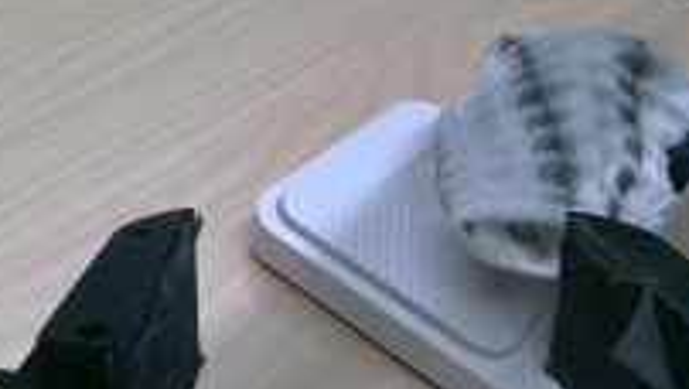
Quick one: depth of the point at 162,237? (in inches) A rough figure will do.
4
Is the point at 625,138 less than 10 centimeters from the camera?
no
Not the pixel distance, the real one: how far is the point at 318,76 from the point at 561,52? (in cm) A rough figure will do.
14
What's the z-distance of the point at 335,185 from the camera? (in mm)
254
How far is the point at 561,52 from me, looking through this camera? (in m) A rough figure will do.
0.23
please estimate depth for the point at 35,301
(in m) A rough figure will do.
0.22
